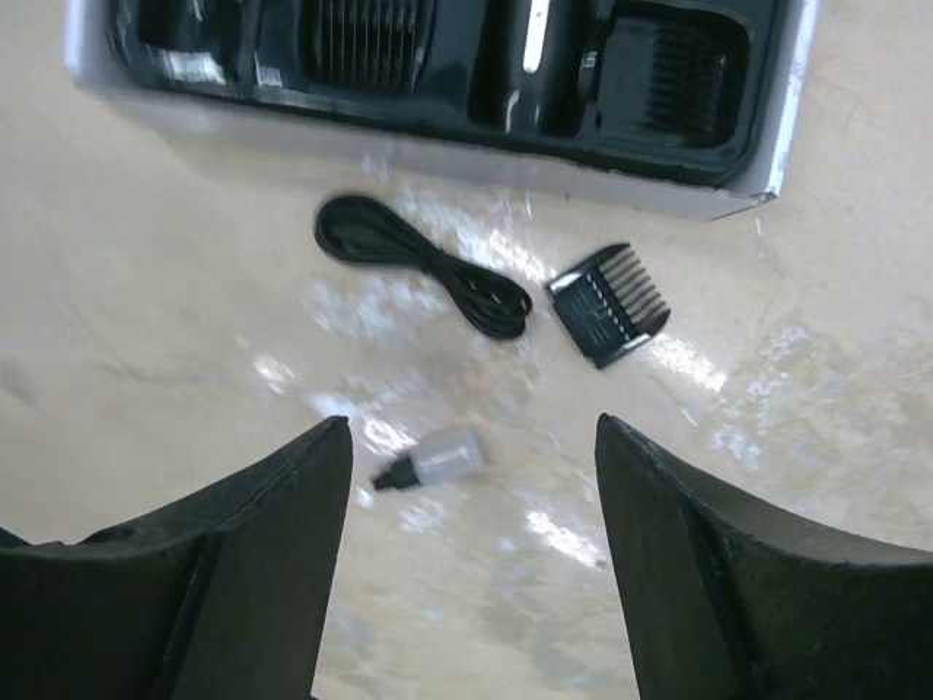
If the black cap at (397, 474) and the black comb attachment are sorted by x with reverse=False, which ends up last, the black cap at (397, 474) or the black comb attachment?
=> The black comb attachment.
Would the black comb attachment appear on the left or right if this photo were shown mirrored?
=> Left.
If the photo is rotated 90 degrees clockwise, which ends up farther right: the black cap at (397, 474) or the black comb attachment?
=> The black comb attachment.
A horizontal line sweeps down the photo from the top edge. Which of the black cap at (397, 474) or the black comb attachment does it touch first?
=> The black comb attachment.
